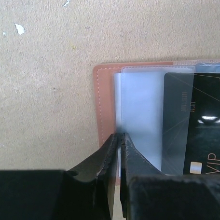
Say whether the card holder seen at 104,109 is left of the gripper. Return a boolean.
True
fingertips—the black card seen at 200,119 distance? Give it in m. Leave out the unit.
0.064
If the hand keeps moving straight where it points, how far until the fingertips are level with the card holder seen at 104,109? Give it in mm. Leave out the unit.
15
